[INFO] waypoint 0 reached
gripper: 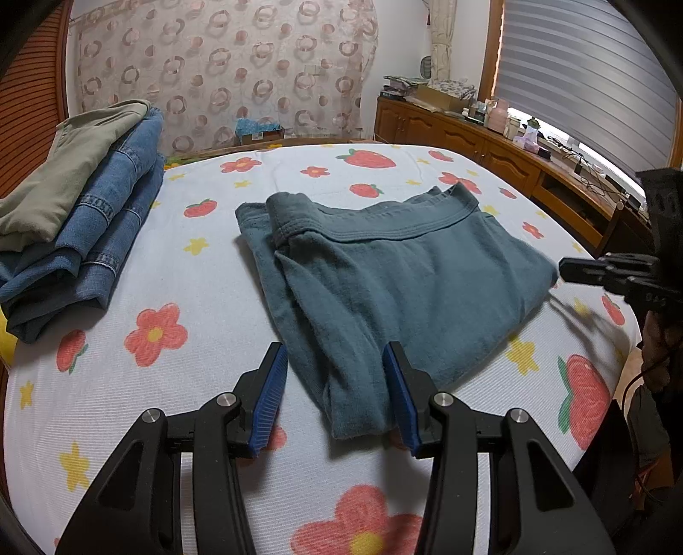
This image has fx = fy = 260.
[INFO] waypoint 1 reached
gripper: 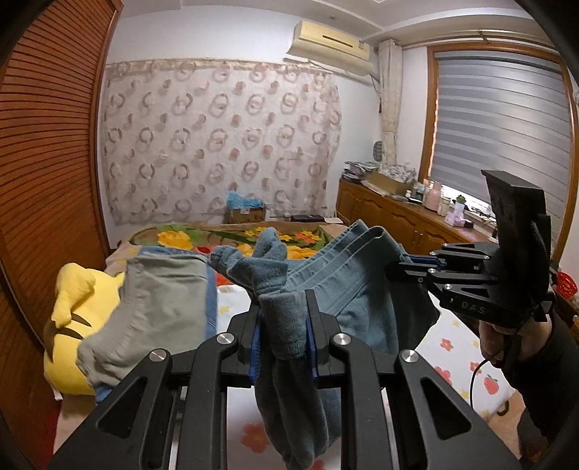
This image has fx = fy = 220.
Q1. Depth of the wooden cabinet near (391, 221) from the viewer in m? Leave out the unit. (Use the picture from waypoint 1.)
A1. 1.669

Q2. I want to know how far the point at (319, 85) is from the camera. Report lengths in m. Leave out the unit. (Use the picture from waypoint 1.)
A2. 1.705

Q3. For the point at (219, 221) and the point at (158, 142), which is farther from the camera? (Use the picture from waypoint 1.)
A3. point at (219, 221)

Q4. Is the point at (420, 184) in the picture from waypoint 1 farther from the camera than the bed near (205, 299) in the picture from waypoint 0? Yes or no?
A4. Yes

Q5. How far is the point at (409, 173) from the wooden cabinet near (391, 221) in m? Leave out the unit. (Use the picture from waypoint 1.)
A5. 0.535

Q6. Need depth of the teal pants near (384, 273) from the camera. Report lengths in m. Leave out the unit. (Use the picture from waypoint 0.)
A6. 0.141

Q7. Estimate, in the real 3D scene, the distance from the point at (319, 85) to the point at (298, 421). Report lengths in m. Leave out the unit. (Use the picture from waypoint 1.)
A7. 2.290

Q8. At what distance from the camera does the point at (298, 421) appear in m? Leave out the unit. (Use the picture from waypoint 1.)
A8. 0.086

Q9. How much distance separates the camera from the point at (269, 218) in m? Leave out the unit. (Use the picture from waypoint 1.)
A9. 2.086

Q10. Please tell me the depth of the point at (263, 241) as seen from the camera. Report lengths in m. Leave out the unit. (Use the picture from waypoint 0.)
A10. 0.155

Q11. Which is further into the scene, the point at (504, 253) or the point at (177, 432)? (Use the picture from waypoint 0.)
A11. point at (504, 253)

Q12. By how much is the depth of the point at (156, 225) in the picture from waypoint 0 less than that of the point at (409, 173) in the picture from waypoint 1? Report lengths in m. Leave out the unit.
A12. 1.540

